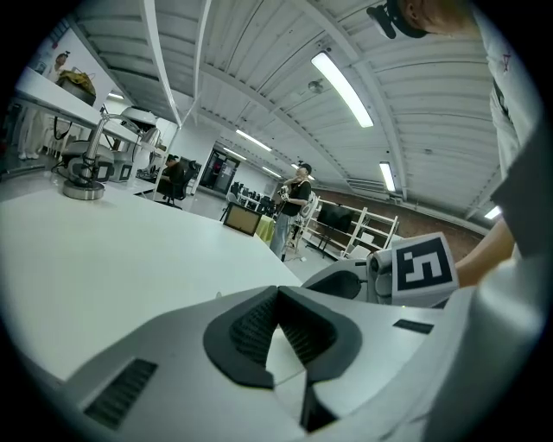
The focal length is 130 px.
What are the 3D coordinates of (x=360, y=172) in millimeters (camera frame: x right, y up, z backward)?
(2597, 1434, -3415)

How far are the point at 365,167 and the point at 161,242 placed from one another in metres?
4.21

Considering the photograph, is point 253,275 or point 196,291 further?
point 253,275

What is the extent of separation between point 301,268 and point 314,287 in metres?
2.49

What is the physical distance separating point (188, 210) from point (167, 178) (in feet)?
3.67

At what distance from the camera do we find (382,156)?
2.25 m

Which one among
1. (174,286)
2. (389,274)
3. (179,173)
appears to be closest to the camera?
(389,274)

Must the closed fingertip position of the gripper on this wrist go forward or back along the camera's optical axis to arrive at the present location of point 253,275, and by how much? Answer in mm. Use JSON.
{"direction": "forward", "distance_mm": 186}

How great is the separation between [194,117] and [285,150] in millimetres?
3293

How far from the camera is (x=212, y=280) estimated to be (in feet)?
0.73

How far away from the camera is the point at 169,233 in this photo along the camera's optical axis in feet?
0.96

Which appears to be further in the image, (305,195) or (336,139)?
(336,139)

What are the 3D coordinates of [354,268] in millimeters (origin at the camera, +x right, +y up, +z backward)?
(110, -69, -157)

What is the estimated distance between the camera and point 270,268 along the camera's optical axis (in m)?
0.36

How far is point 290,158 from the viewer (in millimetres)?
4761

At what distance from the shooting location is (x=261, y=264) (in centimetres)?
36.9

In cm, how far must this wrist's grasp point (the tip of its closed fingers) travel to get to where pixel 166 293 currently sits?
17.7

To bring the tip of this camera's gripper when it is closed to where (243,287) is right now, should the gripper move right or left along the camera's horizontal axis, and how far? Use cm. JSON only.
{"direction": "left", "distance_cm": 7.2}

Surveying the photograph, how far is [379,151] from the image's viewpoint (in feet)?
7.08

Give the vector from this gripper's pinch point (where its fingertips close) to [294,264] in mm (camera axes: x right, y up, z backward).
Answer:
(367, -841, -2358)

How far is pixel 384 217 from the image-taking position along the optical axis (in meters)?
3.21

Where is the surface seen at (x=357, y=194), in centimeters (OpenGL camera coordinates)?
(303.9, 91.5, -431.5)

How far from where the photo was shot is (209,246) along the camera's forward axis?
0.34 m

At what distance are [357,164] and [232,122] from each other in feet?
13.14

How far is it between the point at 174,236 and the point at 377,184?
4732 millimetres

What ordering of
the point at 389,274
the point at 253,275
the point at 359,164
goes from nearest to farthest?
the point at 389,274, the point at 253,275, the point at 359,164
